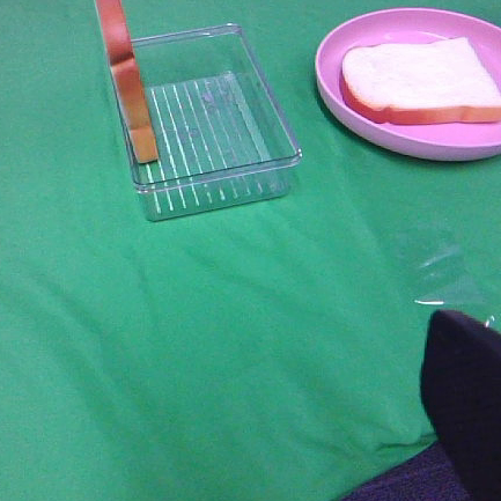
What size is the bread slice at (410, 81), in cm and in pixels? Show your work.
Physical size ~ 13.3 cm
Endpoints: (340, 83), (492, 79)
Apparent size = sqrt((492 - 340)**2 + (83 - 79)**2) = 152 px
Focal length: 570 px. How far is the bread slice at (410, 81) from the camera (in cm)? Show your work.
Distance from the camera = focal length * physical size / apparent size = 570 * 13.3 / 152 = 49.9 cm
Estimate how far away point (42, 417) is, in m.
0.36
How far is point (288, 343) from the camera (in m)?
0.39
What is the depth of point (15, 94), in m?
0.57
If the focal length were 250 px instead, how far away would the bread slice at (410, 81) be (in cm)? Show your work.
Distance from the camera = focal length * physical size / apparent size = 250 * 13.3 / 152 = 21.9 cm
